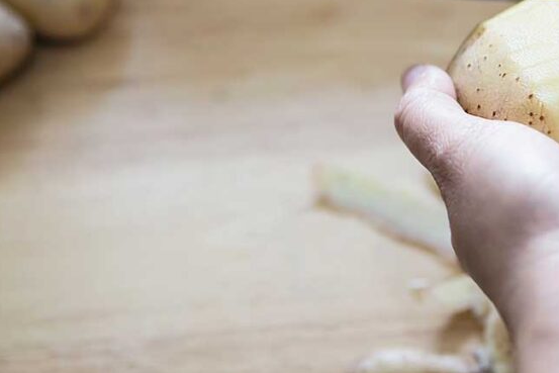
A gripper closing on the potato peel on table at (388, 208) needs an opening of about 1.7 cm.
